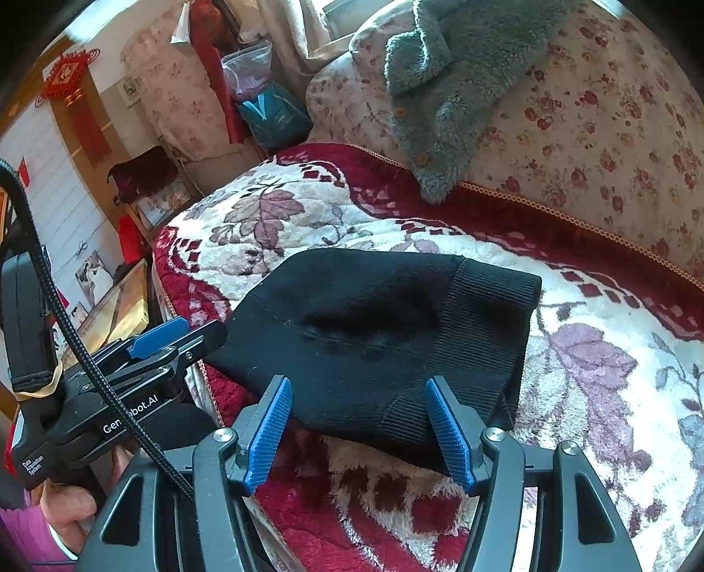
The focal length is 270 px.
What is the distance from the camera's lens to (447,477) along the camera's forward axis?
148 mm

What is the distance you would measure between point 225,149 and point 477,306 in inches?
56.67

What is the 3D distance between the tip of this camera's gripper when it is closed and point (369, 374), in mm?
37

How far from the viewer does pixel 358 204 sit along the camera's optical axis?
49.2 cm

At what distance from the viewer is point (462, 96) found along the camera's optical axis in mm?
298

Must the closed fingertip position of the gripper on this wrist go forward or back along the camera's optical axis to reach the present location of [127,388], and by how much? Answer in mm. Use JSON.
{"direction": "back", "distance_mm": 40}

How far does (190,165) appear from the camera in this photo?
1.099 meters

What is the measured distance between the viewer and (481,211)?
1.242ft

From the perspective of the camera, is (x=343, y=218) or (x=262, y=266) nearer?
(x=262, y=266)

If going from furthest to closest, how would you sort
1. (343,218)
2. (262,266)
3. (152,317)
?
(152,317) > (343,218) > (262,266)

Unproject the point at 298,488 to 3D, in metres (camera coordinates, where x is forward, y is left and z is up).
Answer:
(0.176, 0.044, -0.137)

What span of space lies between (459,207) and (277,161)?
479 millimetres

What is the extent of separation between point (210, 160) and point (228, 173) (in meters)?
0.138

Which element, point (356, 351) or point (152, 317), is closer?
point (356, 351)

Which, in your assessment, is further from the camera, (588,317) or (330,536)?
(588,317)

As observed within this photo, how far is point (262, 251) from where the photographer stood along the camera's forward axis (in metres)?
0.438

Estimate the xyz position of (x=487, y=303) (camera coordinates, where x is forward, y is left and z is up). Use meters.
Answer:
(0.142, -0.076, 0.005)

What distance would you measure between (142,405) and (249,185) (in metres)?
0.576

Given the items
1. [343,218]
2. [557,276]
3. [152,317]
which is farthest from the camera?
[152,317]

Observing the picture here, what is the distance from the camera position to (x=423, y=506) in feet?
0.455

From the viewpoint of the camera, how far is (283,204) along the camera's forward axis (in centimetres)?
46.5

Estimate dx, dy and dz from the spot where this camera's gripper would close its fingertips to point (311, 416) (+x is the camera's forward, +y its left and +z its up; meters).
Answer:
(0.019, 0.026, -0.024)

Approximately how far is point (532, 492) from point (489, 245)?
28.3 centimetres

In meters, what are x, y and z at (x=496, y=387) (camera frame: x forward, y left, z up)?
(0.116, -0.069, -0.037)

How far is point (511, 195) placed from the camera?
34.2 cm

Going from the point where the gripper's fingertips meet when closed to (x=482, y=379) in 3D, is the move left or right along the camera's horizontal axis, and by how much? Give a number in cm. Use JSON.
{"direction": "right", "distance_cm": 6.4}

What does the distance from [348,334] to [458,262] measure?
92 millimetres
